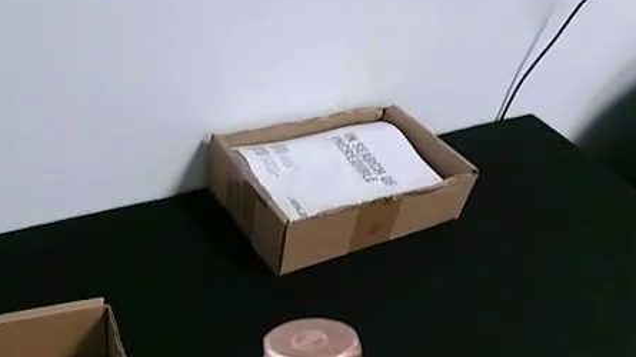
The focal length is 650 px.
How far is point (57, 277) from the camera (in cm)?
39.7
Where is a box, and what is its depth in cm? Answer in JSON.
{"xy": [292, 246], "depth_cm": 42.7}
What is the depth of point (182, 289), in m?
0.41
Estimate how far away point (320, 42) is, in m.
0.49
